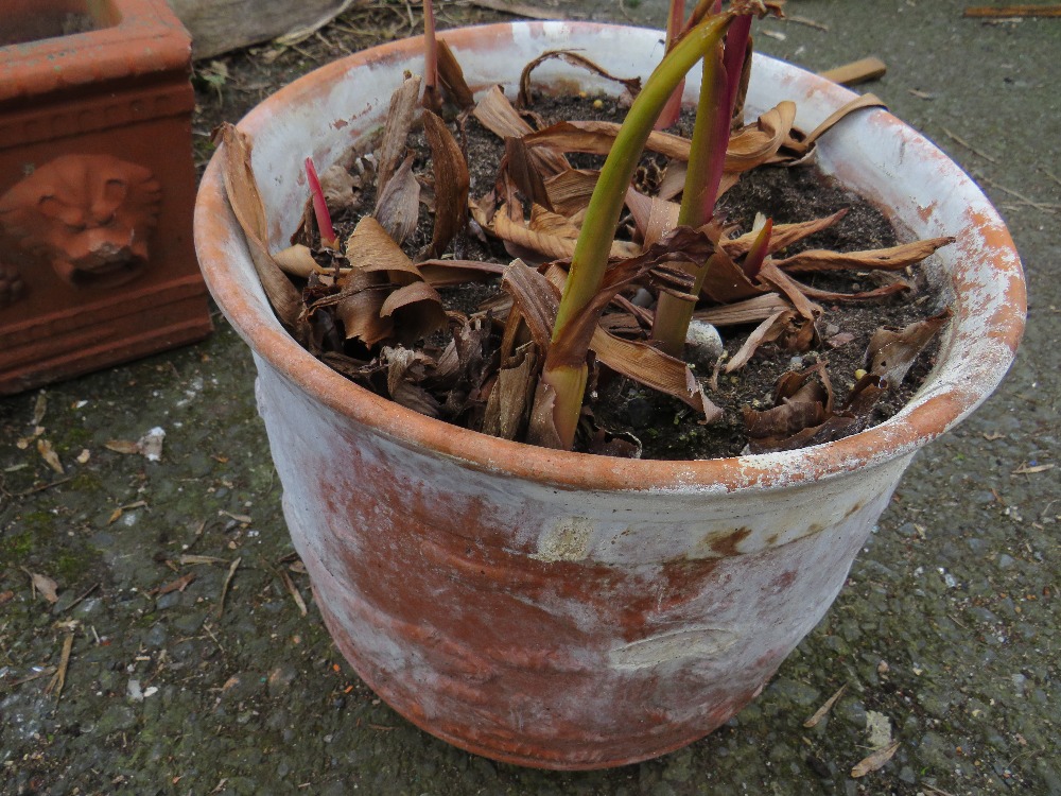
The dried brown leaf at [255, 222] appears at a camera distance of 591 millimeters.
